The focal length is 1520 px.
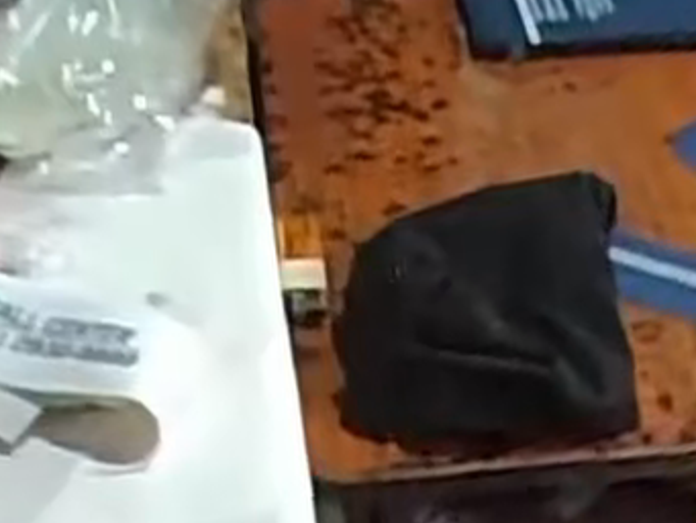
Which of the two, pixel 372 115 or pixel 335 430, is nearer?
pixel 335 430

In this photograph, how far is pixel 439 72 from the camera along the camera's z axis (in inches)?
36.09

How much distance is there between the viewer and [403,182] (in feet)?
2.745

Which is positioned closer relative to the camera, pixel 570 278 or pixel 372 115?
pixel 570 278

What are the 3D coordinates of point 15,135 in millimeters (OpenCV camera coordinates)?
(-171, -65, 809)

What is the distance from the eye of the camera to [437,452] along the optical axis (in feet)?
2.288

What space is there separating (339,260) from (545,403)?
14.5 centimetres

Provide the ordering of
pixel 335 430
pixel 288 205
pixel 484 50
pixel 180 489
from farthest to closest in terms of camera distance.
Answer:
1. pixel 484 50
2. pixel 288 205
3. pixel 335 430
4. pixel 180 489

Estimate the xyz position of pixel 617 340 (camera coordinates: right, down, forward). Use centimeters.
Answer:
(13.1, 3.8, 73.2)

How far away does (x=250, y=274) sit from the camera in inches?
29.88

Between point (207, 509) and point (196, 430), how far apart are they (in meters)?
0.044

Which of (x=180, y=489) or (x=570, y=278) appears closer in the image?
(x=180, y=489)

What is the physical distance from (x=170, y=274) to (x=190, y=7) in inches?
6.35

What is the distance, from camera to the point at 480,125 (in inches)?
34.20

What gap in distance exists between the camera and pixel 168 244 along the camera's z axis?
0.745 meters

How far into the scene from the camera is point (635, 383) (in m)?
0.718

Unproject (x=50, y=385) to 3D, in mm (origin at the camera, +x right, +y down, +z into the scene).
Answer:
(-124, 52, 651)

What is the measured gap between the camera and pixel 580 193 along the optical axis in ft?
2.603

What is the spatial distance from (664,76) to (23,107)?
0.370m

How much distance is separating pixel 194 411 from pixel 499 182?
22.4 centimetres

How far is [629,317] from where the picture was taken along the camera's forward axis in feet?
2.445

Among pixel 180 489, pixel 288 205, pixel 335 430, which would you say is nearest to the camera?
pixel 180 489

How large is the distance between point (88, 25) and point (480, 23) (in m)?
0.245
